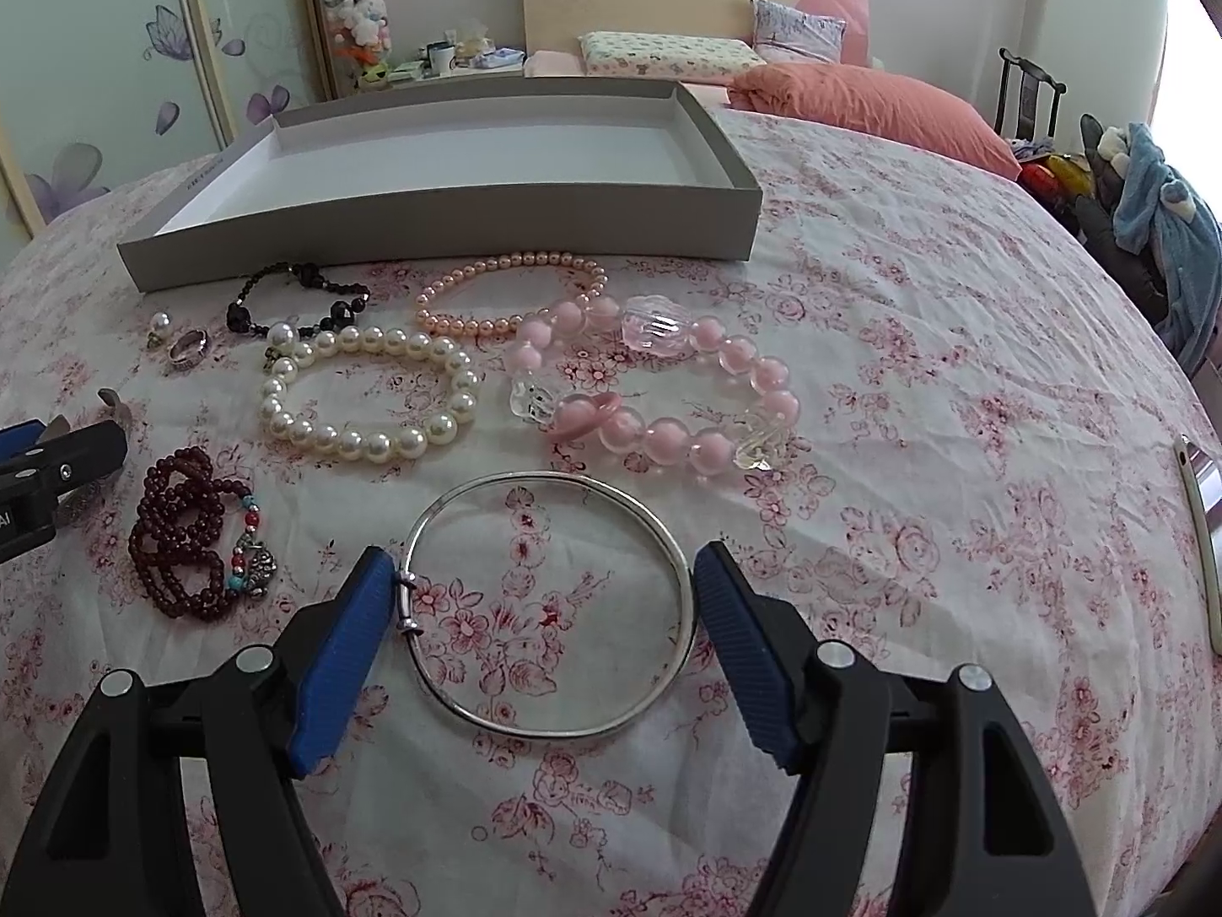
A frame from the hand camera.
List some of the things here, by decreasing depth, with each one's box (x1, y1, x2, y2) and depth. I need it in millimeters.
coral pillow: [729, 62, 1020, 181]; 808 mm
gray rectangular box: [118, 78, 762, 292]; 278 mm
pearl earring: [146, 311, 173, 350]; 192 mm
black bead bracelet: [225, 262, 370, 339]; 188 mm
silver ring: [168, 328, 209, 371]; 188 mm
peach pearl bracelet: [415, 251, 608, 339]; 182 mm
pink bead bracelet: [503, 296, 800, 476]; 181 mm
white pearl bracelet: [259, 322, 482, 465]; 147 mm
dark red bead bracelet: [128, 447, 277, 621]; 129 mm

